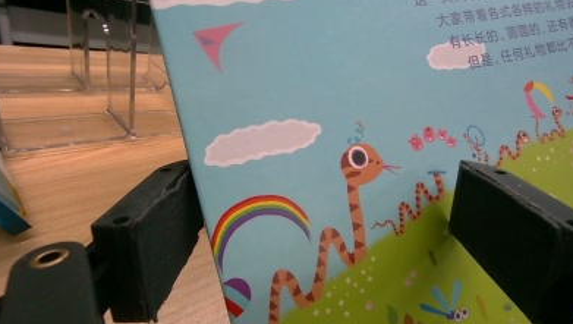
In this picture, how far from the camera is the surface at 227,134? About 8.3 cm from the camera.
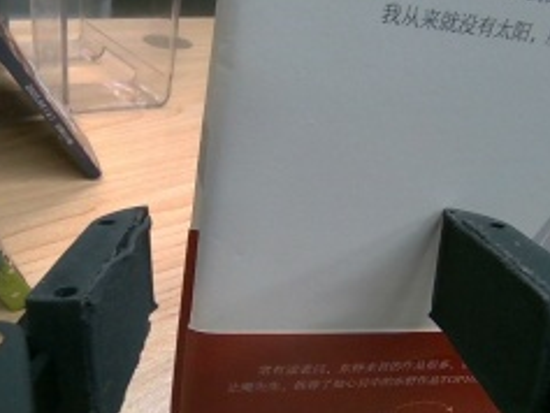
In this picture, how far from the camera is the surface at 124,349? About 8.1 cm from the camera.
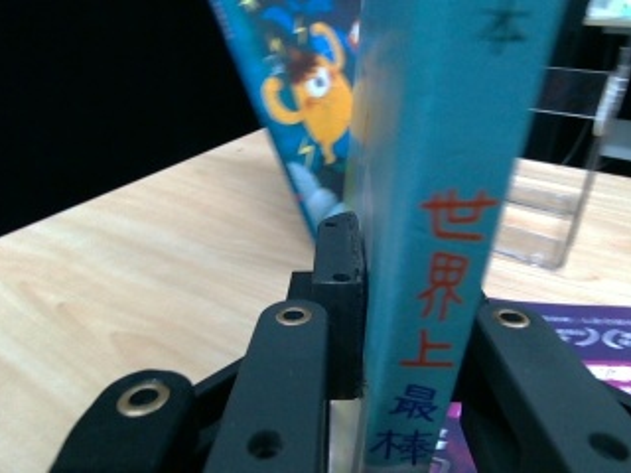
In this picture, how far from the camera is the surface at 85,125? About 109.9 cm from the camera.
